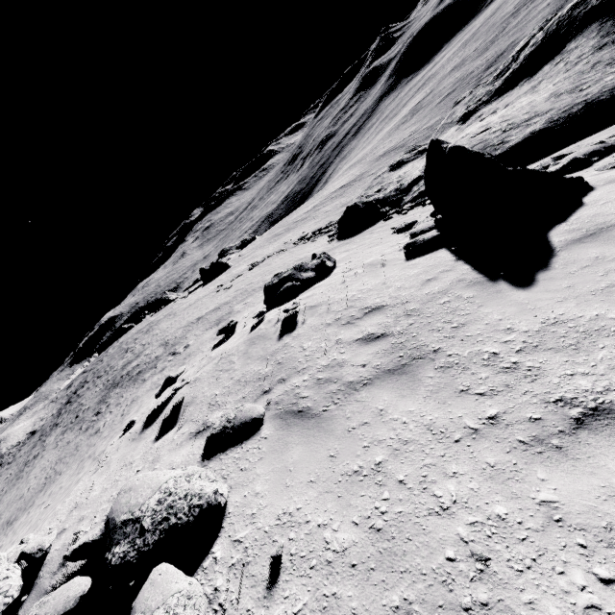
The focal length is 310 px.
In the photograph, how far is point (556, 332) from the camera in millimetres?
4008

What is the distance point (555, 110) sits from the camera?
17.0 meters

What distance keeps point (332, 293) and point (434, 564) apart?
22.1 ft

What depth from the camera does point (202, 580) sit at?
11.0ft

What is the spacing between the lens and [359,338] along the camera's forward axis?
597cm

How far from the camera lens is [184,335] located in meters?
22.3

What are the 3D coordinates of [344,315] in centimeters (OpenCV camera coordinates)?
(86, 19, 715)

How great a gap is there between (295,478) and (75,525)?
4492 millimetres

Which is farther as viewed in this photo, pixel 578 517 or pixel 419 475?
pixel 419 475

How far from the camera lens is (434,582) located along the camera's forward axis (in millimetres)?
2443

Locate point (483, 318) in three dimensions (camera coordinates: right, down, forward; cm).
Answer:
(280, 18, 488)

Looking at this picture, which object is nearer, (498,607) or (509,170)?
(498,607)

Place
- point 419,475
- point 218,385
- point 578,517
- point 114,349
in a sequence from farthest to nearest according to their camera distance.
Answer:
point 114,349
point 218,385
point 419,475
point 578,517

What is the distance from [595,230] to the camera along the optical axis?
18.2 ft

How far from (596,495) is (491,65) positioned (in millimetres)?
63722

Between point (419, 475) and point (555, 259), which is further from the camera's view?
point (555, 259)

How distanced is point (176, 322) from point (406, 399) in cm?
2969

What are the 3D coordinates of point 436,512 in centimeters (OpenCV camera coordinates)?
(120, 190, 285)

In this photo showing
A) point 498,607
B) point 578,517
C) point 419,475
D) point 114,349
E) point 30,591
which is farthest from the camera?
point 114,349

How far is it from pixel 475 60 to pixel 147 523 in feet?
256

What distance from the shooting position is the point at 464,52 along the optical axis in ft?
224

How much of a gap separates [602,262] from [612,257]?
0.19 metres

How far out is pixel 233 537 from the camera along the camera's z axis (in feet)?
11.9
